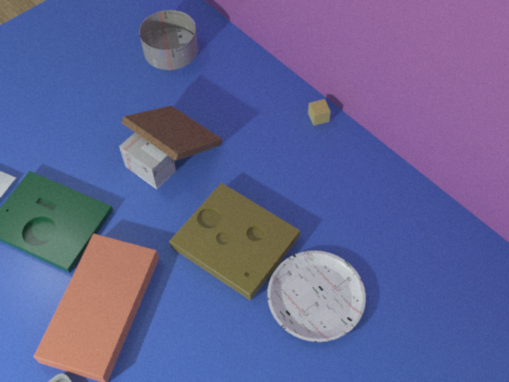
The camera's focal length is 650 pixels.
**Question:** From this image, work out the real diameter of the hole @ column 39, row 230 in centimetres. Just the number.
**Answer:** 5.1

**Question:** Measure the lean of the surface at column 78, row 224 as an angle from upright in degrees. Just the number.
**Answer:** 90

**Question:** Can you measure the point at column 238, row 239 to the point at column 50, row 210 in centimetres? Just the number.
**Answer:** 29.6

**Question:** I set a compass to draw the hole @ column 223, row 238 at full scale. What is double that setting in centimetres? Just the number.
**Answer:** 2.2

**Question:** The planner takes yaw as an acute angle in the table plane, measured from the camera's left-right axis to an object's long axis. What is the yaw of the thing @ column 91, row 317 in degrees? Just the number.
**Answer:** 73

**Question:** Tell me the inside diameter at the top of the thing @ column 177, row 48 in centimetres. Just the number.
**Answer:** 9.9

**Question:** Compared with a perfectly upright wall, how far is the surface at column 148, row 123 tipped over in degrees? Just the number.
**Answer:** 56

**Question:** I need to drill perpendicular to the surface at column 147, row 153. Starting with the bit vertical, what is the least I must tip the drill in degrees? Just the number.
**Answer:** 0

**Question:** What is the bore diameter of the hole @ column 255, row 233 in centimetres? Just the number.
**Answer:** 2.6

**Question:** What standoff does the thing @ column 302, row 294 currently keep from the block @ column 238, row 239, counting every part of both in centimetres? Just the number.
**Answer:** 0.4

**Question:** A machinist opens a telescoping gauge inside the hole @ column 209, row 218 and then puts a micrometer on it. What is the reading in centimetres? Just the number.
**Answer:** 3.6

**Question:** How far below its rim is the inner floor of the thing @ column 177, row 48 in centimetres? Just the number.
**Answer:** 4.1

